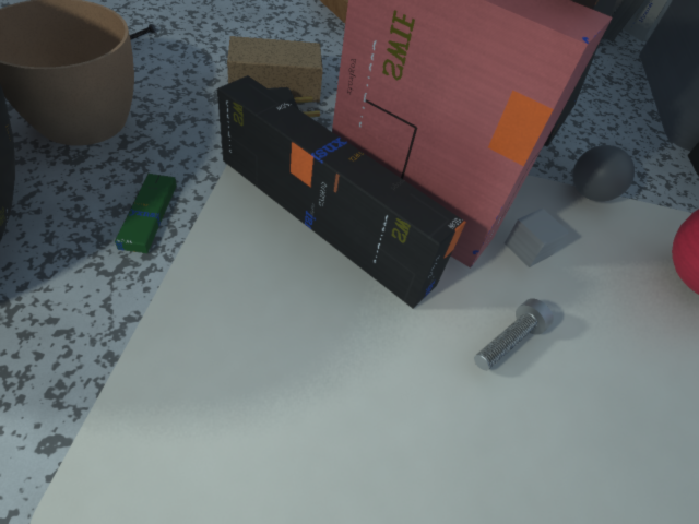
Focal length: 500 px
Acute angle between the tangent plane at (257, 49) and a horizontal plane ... 0 degrees
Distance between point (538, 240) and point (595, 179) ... 8.1 centimetres
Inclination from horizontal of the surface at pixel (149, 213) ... 0 degrees
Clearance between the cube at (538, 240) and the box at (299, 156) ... 6.4 centimetres
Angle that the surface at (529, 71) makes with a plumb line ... 0 degrees
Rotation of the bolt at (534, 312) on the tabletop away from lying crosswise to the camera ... 41 degrees
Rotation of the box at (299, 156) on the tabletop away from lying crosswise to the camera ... 42 degrees
